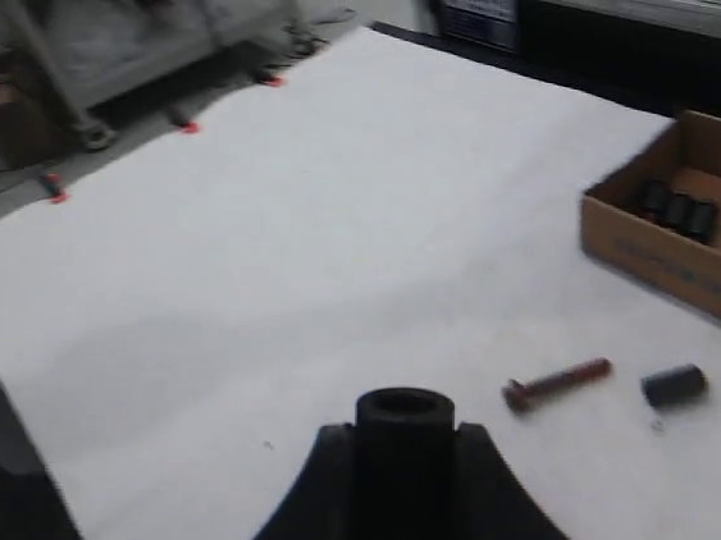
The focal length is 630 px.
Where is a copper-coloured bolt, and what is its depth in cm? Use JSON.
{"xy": [519, 396], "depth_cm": 42.3}
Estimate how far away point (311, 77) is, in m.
0.807
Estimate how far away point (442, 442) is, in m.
0.104
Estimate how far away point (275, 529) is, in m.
0.083
